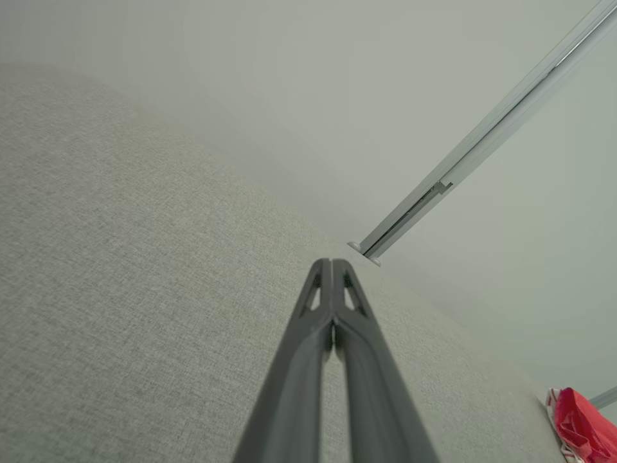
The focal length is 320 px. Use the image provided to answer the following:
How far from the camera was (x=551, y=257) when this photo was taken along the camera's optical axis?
0.754 m

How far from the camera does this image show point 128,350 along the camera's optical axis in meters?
0.171

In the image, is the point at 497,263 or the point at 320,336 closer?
the point at 320,336

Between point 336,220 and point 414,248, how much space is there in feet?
0.710

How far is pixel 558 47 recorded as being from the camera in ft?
1.841

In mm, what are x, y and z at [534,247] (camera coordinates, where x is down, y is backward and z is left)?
(40, -749, -581)

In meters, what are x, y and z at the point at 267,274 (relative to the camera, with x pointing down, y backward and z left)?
(0.039, -0.280, 0.036)

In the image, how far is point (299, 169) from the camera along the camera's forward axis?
73.9cm

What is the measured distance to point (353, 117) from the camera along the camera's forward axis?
2.207 ft

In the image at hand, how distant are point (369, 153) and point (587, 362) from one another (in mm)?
992

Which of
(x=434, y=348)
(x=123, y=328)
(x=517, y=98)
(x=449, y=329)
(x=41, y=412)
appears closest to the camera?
(x=41, y=412)

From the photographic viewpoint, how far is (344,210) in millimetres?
771

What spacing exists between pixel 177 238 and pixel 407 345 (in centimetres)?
25.5

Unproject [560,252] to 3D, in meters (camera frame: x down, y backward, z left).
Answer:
(0.053, -0.746, -0.653)

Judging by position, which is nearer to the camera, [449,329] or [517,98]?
[449,329]

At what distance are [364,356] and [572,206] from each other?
883mm

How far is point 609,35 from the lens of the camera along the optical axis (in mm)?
527

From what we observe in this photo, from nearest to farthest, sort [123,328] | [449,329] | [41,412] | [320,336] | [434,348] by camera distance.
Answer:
1. [320,336]
2. [41,412]
3. [123,328]
4. [434,348]
5. [449,329]

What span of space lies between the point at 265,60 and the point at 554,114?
609 millimetres

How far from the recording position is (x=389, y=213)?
765mm

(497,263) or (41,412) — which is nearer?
(41,412)

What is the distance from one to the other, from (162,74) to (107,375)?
68.3 centimetres

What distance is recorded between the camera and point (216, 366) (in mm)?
191
